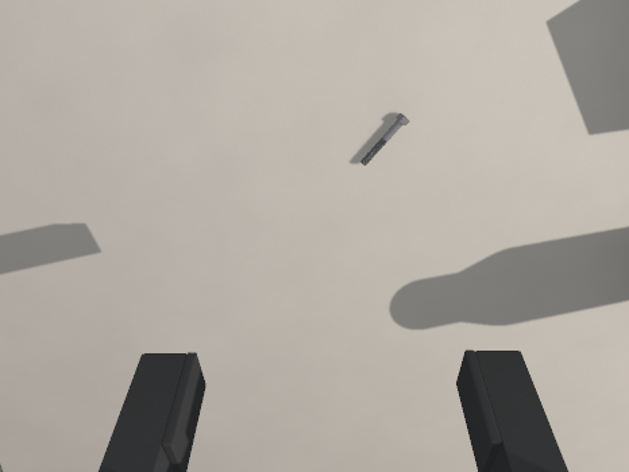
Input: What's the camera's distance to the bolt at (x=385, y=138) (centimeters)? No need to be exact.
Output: 18 centimeters
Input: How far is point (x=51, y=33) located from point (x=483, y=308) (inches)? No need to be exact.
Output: 9 inches
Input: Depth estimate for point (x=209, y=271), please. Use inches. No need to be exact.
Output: 8 inches
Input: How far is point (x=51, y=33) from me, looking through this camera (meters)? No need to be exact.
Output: 0.15 meters
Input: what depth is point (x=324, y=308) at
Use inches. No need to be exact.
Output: 9 inches
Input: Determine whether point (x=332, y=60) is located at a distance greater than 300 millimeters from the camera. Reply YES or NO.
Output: NO
